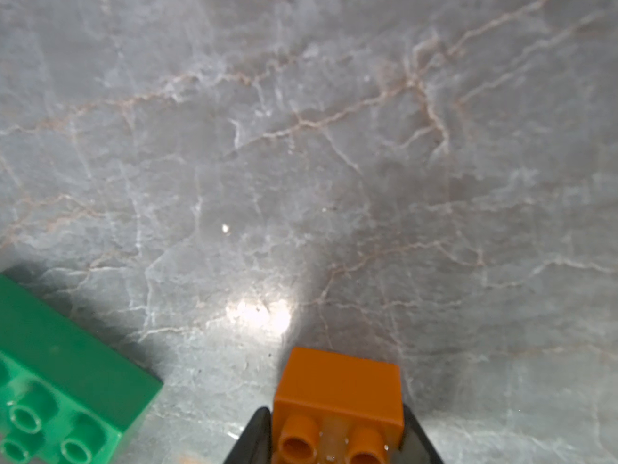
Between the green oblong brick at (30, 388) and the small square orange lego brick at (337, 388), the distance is 0.087 meters.
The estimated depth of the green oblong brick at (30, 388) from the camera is 0.095 meters.
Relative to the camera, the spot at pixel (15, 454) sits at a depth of 0.101 meters.
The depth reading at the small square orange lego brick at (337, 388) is 0.081 meters.
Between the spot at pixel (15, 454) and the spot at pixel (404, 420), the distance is 0.117 meters.
